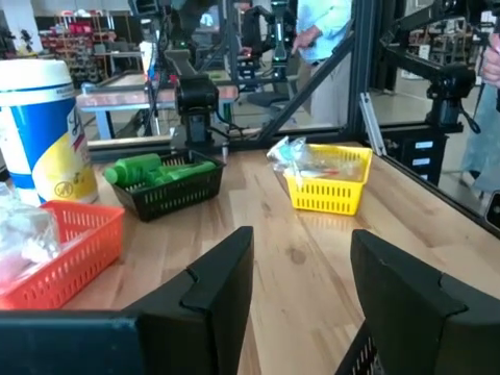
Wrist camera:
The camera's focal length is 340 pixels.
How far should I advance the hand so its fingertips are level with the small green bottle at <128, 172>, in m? Approximately 0.35 m.
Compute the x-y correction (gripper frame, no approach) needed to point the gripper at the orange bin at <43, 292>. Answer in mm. Move 216 mm left and 132 mm down.
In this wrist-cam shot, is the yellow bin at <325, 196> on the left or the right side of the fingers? Right, judging by the image.
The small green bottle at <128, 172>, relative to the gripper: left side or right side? Going by the photo, left.
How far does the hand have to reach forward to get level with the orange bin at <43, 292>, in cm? 15 cm ahead.
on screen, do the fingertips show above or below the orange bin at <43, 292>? The fingertips appear above the orange bin at <43, 292> in the photo.
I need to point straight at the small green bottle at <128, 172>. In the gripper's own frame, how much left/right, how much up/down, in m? Move 0.21 m left and 0.08 m down.
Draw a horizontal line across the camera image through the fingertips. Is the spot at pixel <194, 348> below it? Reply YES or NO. YES.
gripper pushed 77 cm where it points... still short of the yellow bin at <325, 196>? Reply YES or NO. NO
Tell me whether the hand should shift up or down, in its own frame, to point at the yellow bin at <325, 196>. It's down in the gripper's frame.
